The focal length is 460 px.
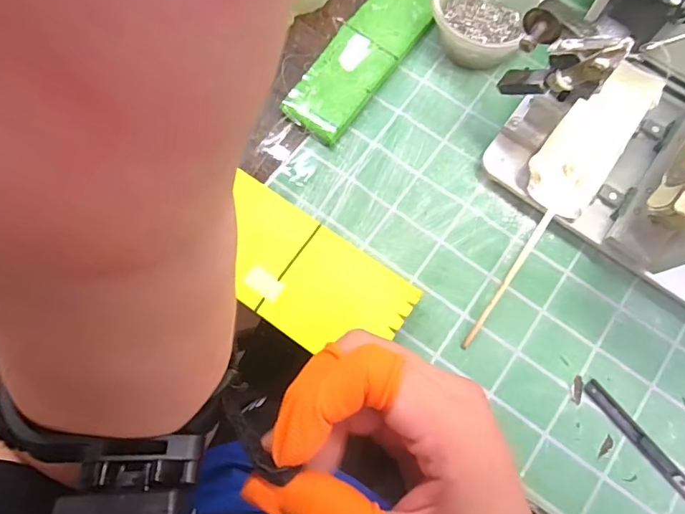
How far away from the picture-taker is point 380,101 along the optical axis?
0.403m

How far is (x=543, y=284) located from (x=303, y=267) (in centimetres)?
19.0

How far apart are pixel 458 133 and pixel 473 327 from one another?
16.8cm

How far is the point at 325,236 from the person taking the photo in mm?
351

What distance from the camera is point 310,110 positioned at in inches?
15.50

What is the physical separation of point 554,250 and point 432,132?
142mm

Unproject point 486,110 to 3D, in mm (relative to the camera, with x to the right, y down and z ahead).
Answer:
(128, -130, 402)

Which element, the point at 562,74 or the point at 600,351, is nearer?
the point at 562,74

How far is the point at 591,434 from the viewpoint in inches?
13.12

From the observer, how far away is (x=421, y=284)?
0.362 meters

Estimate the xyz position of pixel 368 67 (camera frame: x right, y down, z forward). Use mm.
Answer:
(23, -165, 400)

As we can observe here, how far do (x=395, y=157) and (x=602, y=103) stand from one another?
0.169 meters

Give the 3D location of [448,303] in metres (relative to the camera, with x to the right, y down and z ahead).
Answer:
(0.084, 0.036, 0.359)

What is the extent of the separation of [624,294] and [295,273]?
0.259 meters

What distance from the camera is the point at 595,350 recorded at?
0.348m

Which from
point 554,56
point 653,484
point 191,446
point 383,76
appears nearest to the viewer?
point 191,446

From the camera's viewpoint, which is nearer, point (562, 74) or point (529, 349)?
point (562, 74)

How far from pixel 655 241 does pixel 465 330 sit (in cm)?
15.1

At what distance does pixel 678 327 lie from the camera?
1.145ft

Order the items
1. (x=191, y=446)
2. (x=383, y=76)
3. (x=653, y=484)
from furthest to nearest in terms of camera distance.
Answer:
(x=383, y=76) → (x=653, y=484) → (x=191, y=446)

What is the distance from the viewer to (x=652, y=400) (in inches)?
13.28

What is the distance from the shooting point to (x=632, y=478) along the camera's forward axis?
0.326 m

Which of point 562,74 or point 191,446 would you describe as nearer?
point 191,446
